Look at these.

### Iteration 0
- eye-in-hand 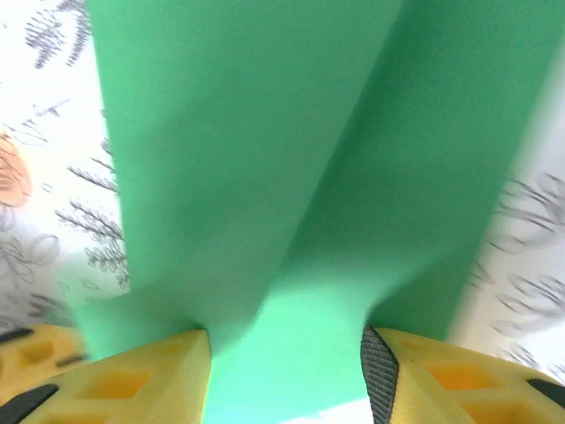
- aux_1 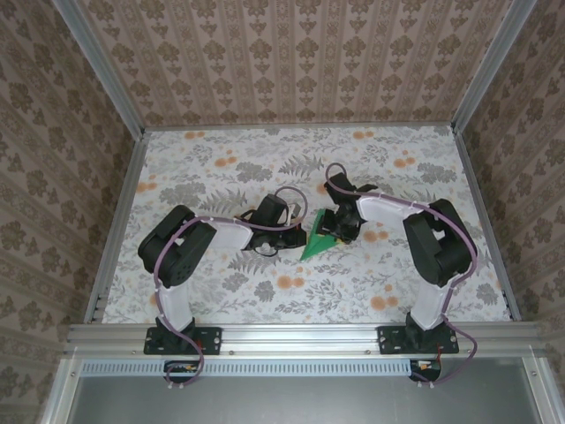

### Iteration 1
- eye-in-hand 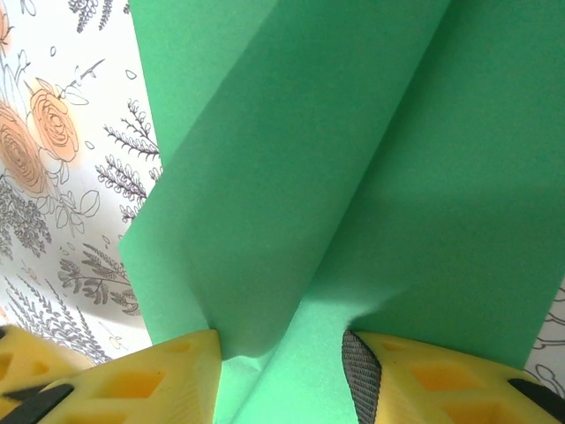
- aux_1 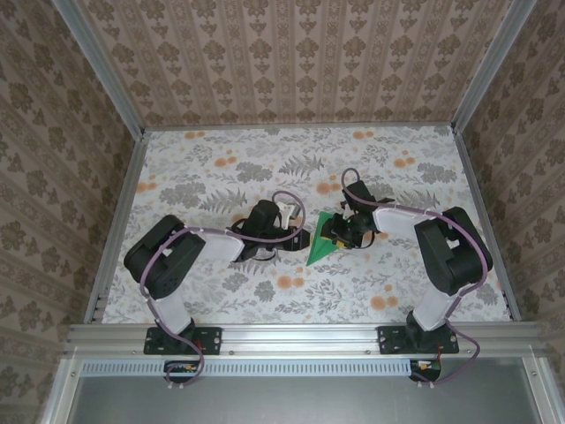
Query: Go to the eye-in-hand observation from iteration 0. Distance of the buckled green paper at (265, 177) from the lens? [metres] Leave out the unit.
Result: 0.083
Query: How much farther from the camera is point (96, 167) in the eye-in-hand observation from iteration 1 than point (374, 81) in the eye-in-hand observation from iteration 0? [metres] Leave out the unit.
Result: 0.053
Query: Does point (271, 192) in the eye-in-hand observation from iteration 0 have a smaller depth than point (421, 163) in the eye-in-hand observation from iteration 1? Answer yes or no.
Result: no
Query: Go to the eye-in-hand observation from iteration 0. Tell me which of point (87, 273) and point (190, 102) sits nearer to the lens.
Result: point (190, 102)
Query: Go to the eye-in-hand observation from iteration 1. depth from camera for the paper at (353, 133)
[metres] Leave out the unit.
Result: 0.066
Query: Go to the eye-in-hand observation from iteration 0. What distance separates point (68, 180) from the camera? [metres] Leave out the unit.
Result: 0.103
